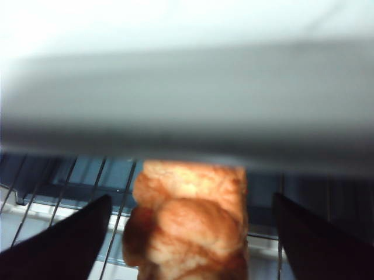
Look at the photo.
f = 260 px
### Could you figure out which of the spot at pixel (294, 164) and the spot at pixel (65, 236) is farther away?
the spot at pixel (294, 164)

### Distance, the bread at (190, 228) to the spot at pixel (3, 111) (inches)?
4.2 in

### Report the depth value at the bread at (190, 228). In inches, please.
3.8 in

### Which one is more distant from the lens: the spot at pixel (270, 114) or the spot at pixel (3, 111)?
the spot at pixel (3, 111)

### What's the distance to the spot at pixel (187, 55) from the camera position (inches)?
4.4 in

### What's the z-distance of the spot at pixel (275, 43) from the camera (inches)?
4.1 in

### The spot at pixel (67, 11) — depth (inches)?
4.7 in

